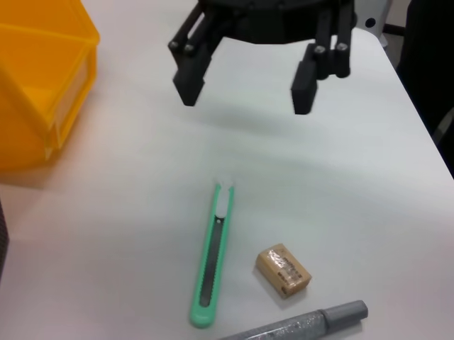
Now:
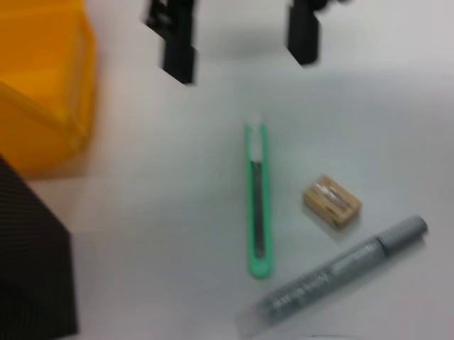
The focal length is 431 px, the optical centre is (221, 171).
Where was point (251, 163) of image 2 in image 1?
[215, 217]
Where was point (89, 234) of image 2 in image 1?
[31, 245]
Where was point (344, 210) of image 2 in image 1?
[295, 279]
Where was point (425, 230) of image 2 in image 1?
[366, 315]
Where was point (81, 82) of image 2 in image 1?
[72, 101]
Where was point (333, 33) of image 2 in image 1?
[308, 130]
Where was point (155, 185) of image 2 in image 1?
[114, 215]
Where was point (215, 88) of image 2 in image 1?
[194, 145]
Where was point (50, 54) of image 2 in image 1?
[47, 73]
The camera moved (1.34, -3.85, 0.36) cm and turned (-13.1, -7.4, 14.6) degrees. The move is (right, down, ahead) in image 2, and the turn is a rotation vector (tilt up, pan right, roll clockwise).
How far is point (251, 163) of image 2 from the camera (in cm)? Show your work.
Same point in image 1: (215, 217)
Lens distortion: small
Without the rotation = (215, 217) rotated by (13.1, 7.4, -14.6) degrees = (270, 112)
Disparity in y = 112 - 163 = -51 px
Pixels from centre = 112 - 171 = -59 px
Depth = (focal length × move down - pixels from centre × move ahead) / disparity = (431 × (-3.85) - (-59) × 0.36) / (-51) = (-1659.35 - (-21.24)) / (-51) = -1638.11 / (-51) = 32.1 cm
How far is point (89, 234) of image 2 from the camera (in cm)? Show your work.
Same point in image 1: (31, 245)
Lens distortion: small
Without the rotation = (31, 245) rotated by (13.1, 7.4, -14.6) degrees = (108, 181)
Disparity in y = 181 - 234 = -53 px
Pixels from centre = 181 - 171 = 10 px
Depth = (focal length × move down - pixels from centre × move ahead) / disparity = (431 × (-3.85) - 10 × 0.36) / (-53) = (-1659.35 - 3.6) / (-53) = -1662.95 / (-53) = 31.4 cm
